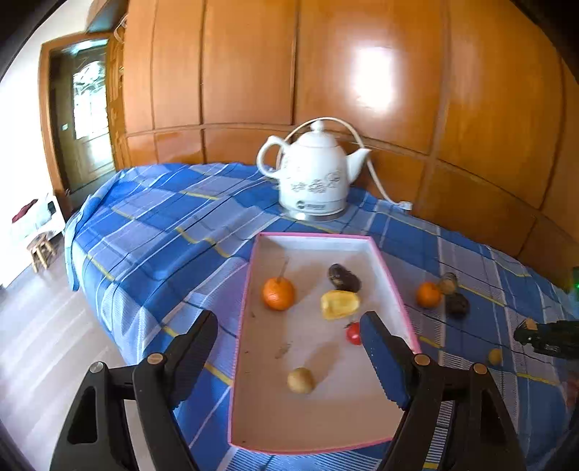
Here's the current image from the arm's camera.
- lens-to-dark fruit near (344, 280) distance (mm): 275
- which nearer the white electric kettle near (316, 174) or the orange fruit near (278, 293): orange fruit
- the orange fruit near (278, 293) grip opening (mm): 39
